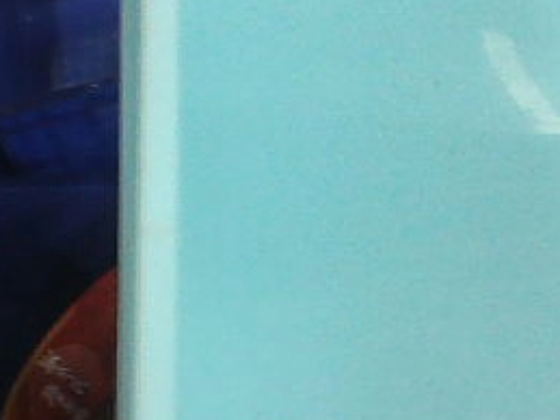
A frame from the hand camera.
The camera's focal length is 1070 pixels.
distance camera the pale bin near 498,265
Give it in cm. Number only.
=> 21.6
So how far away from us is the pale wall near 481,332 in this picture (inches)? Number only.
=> 8.3
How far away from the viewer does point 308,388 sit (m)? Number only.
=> 0.201
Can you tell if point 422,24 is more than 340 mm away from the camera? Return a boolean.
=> false
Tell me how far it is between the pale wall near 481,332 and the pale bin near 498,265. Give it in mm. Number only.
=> 14
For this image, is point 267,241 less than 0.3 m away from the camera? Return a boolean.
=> true
